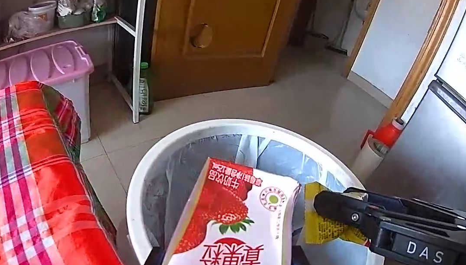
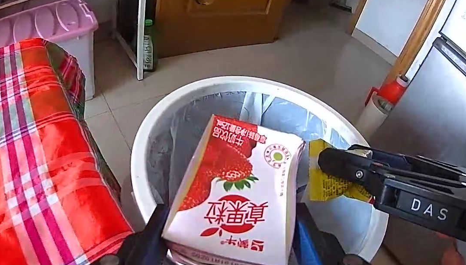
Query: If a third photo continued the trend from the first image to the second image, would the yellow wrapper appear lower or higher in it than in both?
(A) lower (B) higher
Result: (B) higher
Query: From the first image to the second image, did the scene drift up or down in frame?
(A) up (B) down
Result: (A) up
